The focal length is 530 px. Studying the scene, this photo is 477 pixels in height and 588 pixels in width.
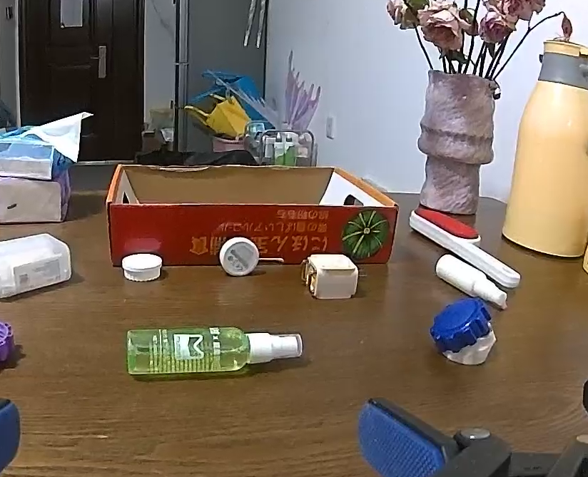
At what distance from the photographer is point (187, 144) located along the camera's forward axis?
131.47 inches

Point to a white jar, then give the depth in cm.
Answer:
(472, 352), 42.4 cm

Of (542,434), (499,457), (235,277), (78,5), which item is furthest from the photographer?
(78,5)

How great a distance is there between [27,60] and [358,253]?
477.6cm

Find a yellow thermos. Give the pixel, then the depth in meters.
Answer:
(554, 153), 0.708 meters

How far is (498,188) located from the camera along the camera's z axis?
3.893ft

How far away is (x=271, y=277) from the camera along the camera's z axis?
0.570 metres

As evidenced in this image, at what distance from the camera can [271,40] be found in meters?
3.129

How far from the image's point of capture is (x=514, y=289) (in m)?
0.605

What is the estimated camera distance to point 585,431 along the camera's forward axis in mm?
341

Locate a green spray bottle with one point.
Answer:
[212, 353]

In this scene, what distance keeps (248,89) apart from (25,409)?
2.816m

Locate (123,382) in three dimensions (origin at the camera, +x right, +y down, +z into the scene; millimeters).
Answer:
(-120, 103, 358)

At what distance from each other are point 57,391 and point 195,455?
4.59 inches

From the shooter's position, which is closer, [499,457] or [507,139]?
[499,457]

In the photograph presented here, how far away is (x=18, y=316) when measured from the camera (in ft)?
1.406

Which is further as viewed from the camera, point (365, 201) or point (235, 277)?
point (365, 201)

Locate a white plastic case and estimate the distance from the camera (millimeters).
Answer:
[23, 265], 460 millimeters

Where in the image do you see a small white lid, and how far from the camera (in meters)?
(142,265), 0.527 meters

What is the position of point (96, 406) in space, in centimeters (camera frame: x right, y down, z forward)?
(-12.9, 11.3, 32.6)

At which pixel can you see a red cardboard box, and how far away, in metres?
[251, 232], 0.585 metres

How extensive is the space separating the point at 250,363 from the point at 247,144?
7.410 ft

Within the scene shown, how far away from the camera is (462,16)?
80.2cm
